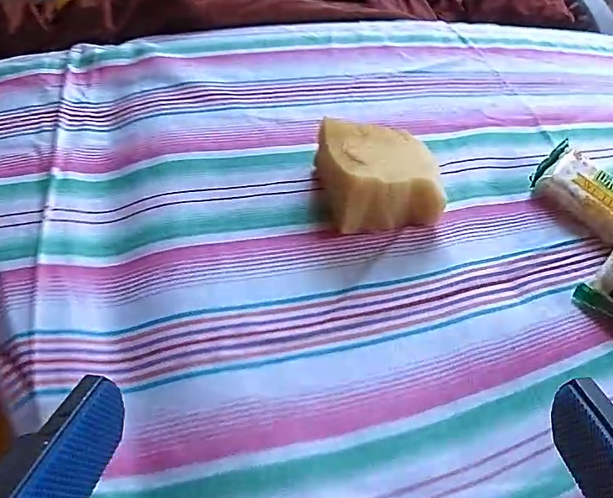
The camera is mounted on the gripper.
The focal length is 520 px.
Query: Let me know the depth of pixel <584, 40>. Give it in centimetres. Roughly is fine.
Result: 50 cm
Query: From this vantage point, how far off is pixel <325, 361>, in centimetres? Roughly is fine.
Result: 24 cm
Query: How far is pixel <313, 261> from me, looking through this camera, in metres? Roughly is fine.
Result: 0.27 m
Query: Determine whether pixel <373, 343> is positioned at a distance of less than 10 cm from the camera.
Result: No
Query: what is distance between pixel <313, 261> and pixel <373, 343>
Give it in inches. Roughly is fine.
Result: 2 in
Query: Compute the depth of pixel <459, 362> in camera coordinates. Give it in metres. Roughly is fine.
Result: 0.24 m
